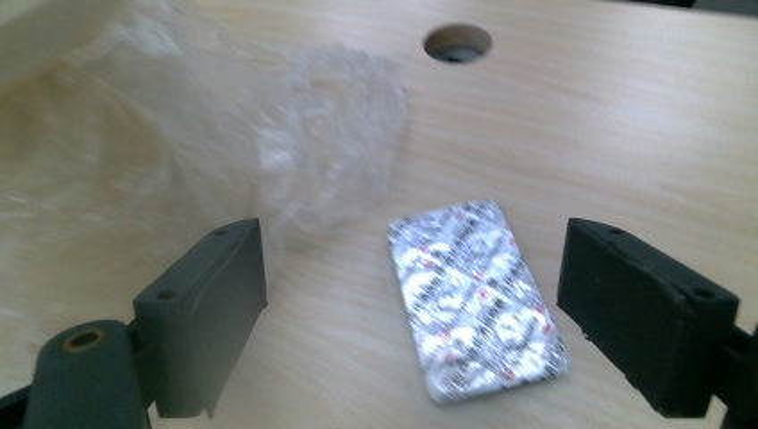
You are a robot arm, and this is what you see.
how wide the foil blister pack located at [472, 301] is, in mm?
57 mm
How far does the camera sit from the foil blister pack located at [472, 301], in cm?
16.8 cm
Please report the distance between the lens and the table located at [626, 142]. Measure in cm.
21.8 cm
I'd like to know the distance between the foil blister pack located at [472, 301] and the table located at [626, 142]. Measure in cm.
13.6 cm
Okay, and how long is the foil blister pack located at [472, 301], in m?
0.086 m
